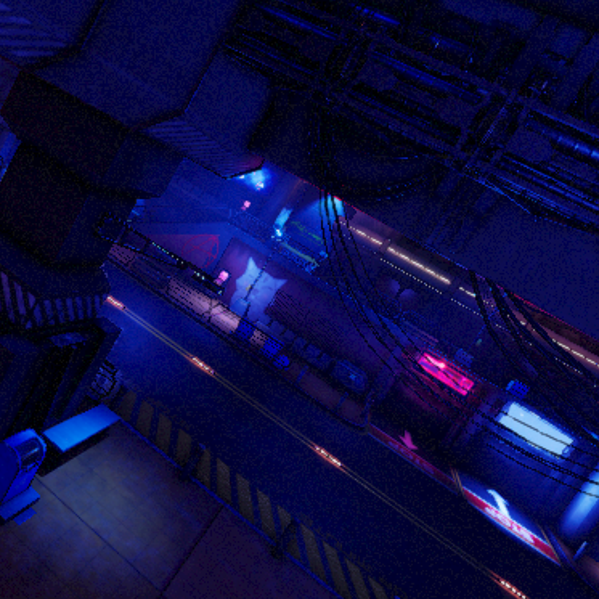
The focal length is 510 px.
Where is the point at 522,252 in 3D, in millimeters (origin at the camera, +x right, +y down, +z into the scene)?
(4604, -1095, 11774)

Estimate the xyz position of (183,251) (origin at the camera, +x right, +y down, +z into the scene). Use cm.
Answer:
(-795, -336, 3388)

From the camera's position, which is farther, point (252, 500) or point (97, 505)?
point (252, 500)

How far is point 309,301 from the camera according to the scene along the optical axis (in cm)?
3303

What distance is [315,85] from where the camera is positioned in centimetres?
838

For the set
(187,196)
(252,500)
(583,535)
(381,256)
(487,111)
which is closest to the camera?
(487,111)

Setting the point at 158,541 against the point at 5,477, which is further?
the point at 158,541

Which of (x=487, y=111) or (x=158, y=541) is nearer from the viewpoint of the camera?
(x=487, y=111)

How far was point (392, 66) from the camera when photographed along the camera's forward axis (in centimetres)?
842

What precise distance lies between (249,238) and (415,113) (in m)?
25.0

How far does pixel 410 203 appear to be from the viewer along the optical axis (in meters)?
12.0

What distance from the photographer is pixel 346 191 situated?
40.1 feet

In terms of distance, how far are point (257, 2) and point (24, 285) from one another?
7.05 m

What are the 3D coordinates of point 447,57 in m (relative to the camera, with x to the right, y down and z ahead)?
(2.93, -4.96, 10.46)

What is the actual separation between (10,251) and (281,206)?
36189mm

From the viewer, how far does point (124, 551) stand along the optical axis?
1059 cm

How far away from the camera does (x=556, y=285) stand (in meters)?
11.7

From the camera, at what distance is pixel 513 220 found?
38.6ft

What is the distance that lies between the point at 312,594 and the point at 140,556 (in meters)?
4.57

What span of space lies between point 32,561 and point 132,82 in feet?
28.0

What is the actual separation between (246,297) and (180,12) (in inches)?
1004

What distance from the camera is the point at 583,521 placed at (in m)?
29.4

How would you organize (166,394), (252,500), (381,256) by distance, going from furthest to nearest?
(381,256)
(166,394)
(252,500)
